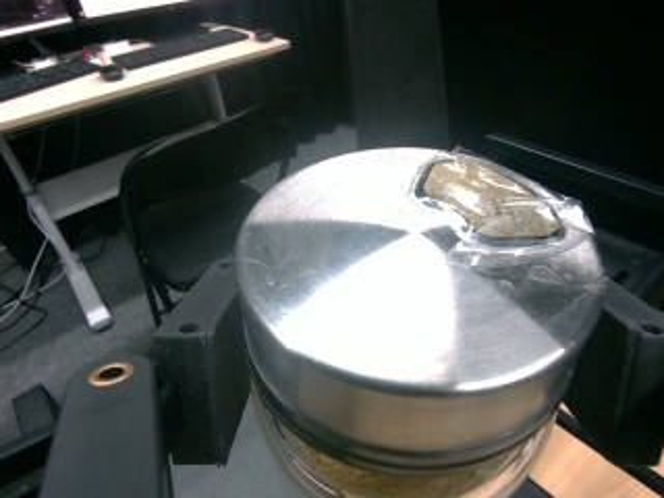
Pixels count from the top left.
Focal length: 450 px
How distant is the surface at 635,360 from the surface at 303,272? 5.5 centimetres
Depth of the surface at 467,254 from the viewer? 7.3 centimetres
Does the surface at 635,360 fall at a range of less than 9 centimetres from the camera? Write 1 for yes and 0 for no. 1
